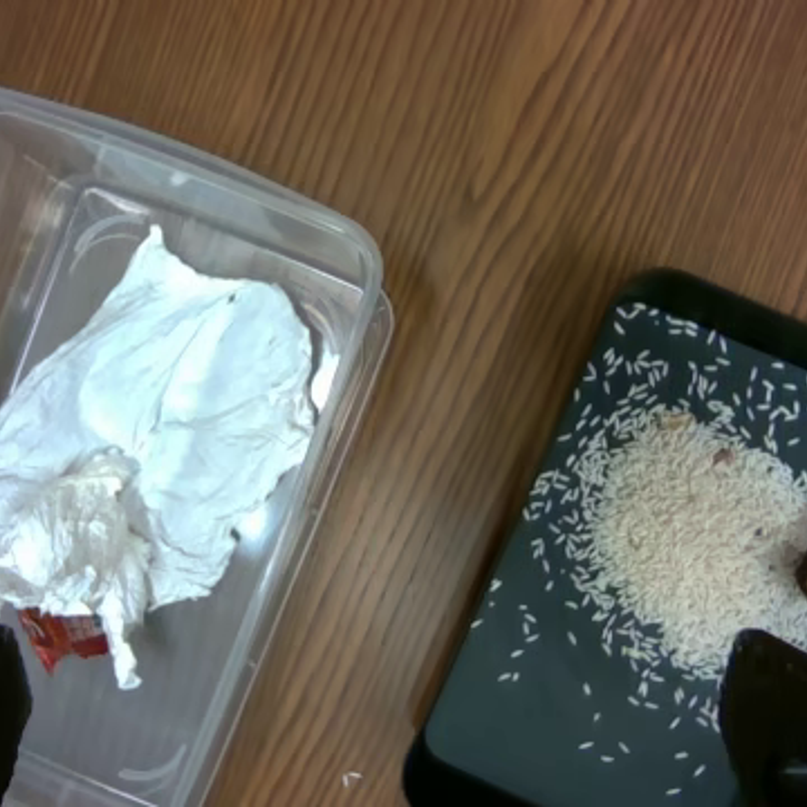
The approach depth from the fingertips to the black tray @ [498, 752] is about 0.186 m.
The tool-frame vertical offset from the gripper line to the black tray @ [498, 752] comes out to 0.240 m down.
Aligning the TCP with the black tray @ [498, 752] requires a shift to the right.
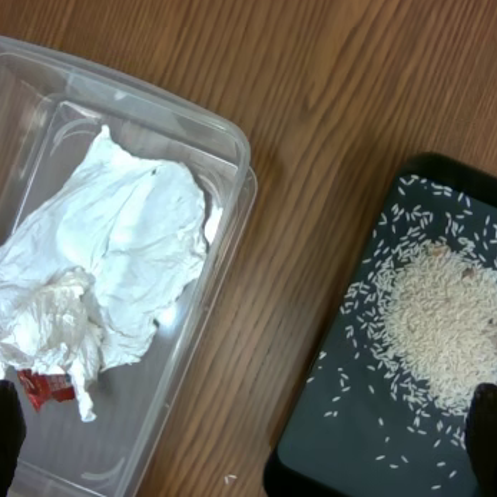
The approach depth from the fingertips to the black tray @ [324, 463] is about 0.186 m.
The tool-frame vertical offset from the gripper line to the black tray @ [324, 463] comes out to 0.241 m down.
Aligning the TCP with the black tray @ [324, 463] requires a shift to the right.
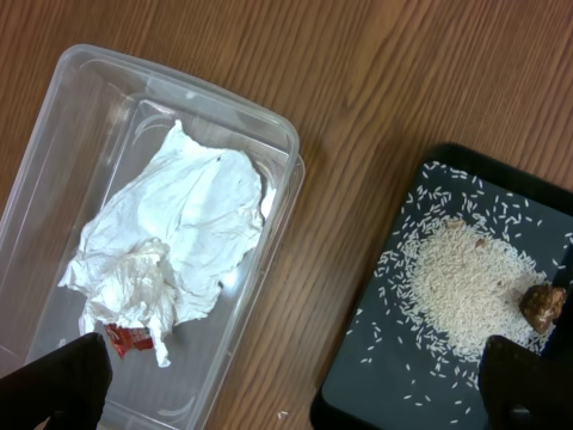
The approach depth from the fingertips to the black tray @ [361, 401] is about 0.186 m.
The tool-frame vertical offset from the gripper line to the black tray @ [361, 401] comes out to 0.241 m down.
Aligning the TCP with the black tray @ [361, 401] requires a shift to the right.
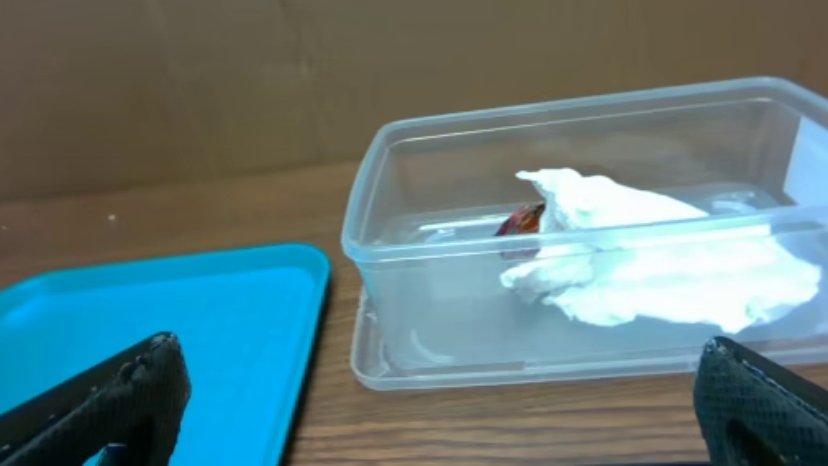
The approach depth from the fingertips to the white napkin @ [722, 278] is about 0.193 m.
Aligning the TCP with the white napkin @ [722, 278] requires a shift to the right.
